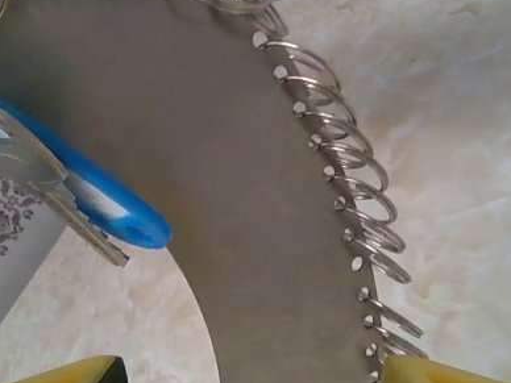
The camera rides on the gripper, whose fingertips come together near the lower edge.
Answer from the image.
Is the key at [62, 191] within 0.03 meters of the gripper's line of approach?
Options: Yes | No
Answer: No
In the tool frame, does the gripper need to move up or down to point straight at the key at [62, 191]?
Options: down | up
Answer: up
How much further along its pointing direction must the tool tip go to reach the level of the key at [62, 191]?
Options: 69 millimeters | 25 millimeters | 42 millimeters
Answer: 25 millimeters
